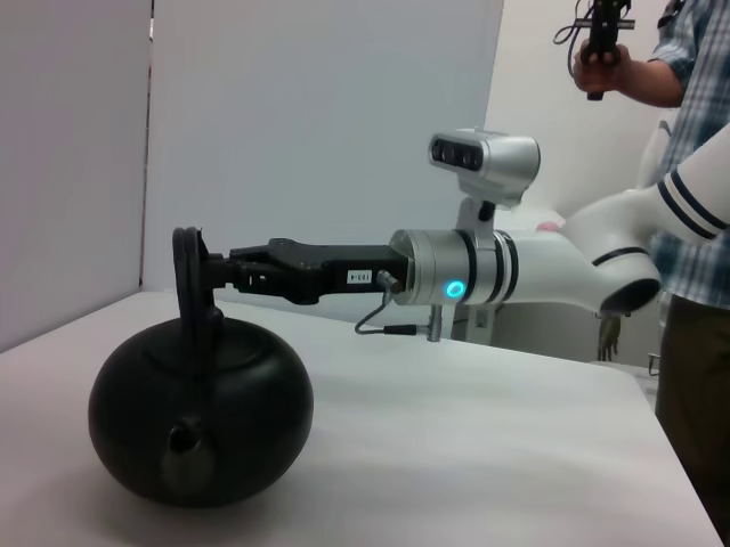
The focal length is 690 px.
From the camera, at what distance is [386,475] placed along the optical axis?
492 millimetres

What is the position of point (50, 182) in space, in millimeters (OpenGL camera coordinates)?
(-292, 89, -669)

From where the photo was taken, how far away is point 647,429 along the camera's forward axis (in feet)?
2.050

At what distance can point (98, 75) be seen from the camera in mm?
718

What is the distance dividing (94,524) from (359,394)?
0.901ft

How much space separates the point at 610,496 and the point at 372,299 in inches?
15.81

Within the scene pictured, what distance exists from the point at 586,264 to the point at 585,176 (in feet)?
6.947

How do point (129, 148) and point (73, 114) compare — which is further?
point (129, 148)

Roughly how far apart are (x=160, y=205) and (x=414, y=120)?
0.327 meters

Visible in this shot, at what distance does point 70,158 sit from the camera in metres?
0.692

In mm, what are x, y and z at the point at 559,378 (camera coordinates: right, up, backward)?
(211, -107, -728)

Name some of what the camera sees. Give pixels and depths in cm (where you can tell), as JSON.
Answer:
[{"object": "handle", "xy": [186, 285], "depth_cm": 40.0}, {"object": "person", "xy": [698, 271]}, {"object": "teapot", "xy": [200, 416], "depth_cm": 38.2}]

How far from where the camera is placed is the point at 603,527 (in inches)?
18.10

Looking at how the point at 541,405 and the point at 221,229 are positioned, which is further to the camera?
the point at 221,229

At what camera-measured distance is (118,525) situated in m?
0.404

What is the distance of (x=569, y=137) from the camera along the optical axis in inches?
97.78

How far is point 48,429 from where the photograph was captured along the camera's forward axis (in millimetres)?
507

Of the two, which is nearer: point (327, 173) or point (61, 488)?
point (61, 488)
